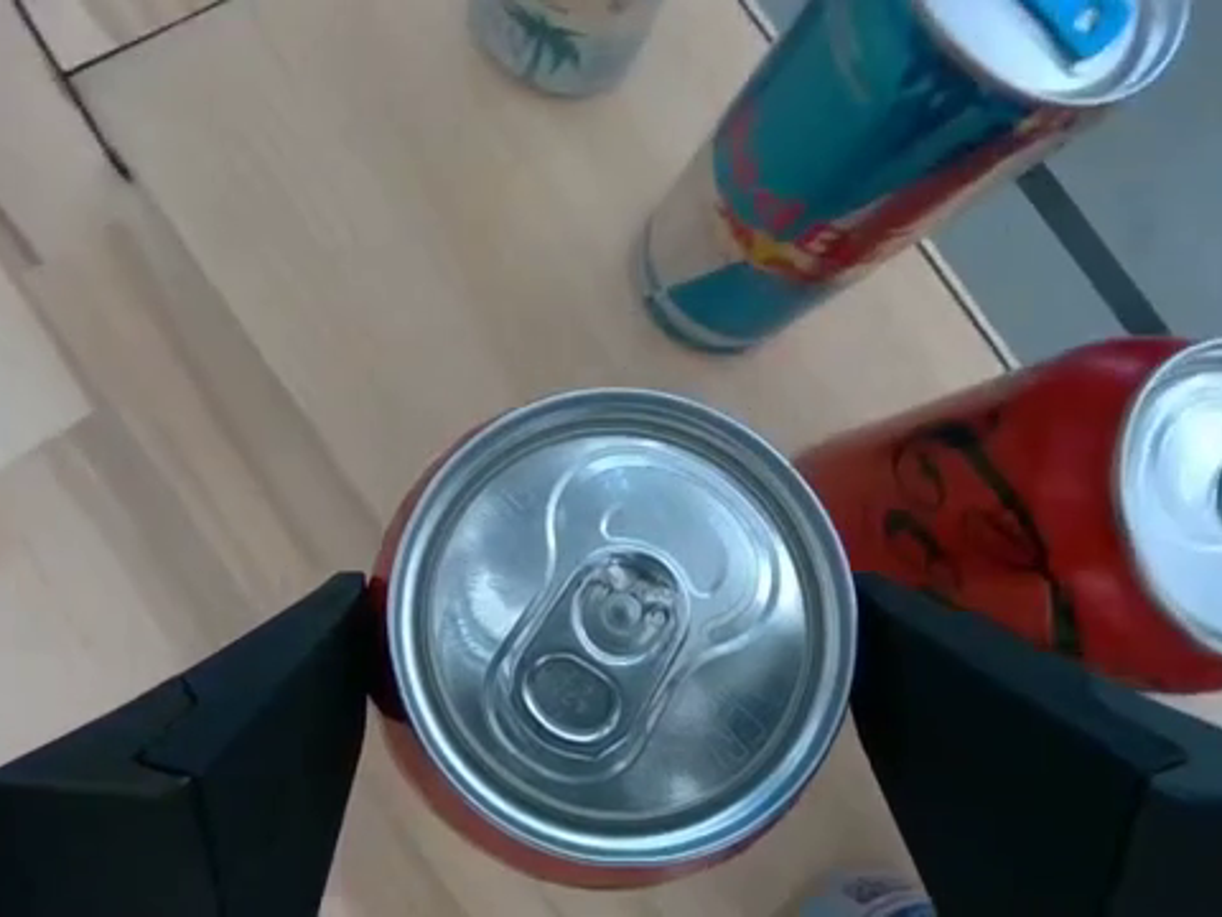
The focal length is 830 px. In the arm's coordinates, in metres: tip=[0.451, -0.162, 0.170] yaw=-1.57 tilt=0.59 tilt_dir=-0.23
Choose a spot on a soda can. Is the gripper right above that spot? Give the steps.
Soda can: at (609, 587)
Where the gripper would land: (616, 604)
Offset right in the image ≈ -0.004 m
Offset up in the image ≈ 0.002 m
Image right, in the arm's axes = (cos(yaw), sin(yaw)) = (cos(-1.57), sin(-1.57)) = (0.001, -1.000)
Image up, in the arm's axes = (-sin(yaw), cos(yaw)) = (1.000, 0.001)
Move = offset right · image right + offset up · image up = -0.004 · (0.001, -1.000) + 0.002 · (1.000, 0.001) = (0.002, 0.004) m
Target = tip + move = (0.451, -0.162) + (0.002, 0.004) = (0.453, -0.158) m
Distance to move = √(0.002² + 0.004²) = 0.004 m
Lined up (within 0.02 m)? 0.004 < 0.02, so yes
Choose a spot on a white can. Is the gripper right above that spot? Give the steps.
White can: at (563, 42)
Where the gripper would land: (616, 604)
Offset right in the image ≈ 0.009 m, after correcting for the viewing angle (in raw pixels, the point is left of the landing spot)
Offset up in the image ≈ 0.159 m
Image right, in the arm's axes = (cos(yaw), sin(yaw)) = (cos(-1.57), sin(-1.57)) = (0.001, -1.000)
Image up, in the arm's axes = (-sin(yaw), cos(yaw)) = (1.000, 0.001)
Move = offset right · image right + offset up · image up = 0.009 · (0.001, -1.000) + 0.159 · (1.000, 0.001) = (0.159, -0.009) m
Target = tip + move = (0.451, -0.162) + (0.159, -0.009) = (0.610, -0.171) m
Distance to move = √(0.159² + (-0.009)²) = 0.159 m
Lined up (within 0.02 m)? 0.159 ≥ 0.02, so no
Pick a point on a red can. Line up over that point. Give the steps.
Red can: at (1108, 497)
Where the gripper would land: (616, 604)
Offset right in the image ≈ 0.083 m
Offset up in the image ≈ 0.018 m
Image right, in the arm's axes = (cos(yaw), sin(yaw)) = (cos(-1.57), sin(-1.57)) = (0.001, -1.000)
Image up, in the arm's axes = (-sin(yaw), cos(yaw)) = (1.000, 0.001)
Move = offset right · image right + offset up · image up = 0.083 · (0.001, -1.000) + 0.018 · (1.000, 0.001) = (0.018, -0.083) m
Target = tip + move = (0.451, -0.162) + (0.018, -0.083) = (0.469, -0.245) m
Distance to move = √(0.018² + (-0.083)²) = 0.085 m
Lined up before the move (within 0.02 m)? 0.085 ≥ 0.02, so no
